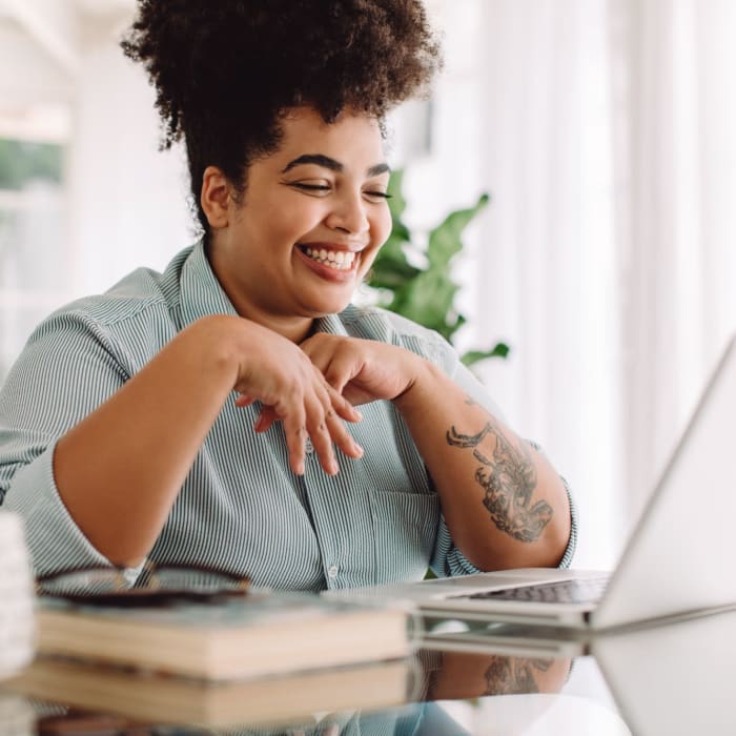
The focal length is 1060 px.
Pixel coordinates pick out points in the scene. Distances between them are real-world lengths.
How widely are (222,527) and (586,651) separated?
0.59m

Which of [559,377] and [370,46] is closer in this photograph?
[370,46]

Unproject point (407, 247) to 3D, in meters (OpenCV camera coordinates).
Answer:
(0.11, -0.34, 3.00)

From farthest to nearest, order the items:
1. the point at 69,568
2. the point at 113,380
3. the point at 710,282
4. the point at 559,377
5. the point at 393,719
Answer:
the point at 559,377, the point at 710,282, the point at 113,380, the point at 69,568, the point at 393,719

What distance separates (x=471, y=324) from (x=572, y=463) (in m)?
0.73

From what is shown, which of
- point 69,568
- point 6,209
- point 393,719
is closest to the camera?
point 393,719

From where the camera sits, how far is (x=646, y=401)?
2979mm

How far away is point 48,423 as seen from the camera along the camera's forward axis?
1202 millimetres

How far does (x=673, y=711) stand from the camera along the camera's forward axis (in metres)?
0.68

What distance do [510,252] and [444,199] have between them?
691 mm

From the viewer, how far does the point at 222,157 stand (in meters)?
1.49

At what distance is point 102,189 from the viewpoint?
518 centimetres

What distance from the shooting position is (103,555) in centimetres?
105

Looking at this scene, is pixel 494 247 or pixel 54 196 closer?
pixel 494 247

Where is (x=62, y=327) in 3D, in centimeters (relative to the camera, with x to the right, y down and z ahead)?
(-38, -5, 132)

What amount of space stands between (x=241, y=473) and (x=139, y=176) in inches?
159

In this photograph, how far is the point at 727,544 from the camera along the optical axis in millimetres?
982

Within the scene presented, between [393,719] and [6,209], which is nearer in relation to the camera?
[393,719]

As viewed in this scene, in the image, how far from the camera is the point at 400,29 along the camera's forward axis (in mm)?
1544

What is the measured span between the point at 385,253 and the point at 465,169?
55.8 inches

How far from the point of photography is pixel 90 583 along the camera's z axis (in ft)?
3.09

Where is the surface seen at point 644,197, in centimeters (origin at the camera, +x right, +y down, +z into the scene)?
(78, -48, 301)

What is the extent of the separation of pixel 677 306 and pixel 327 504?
176 centimetres
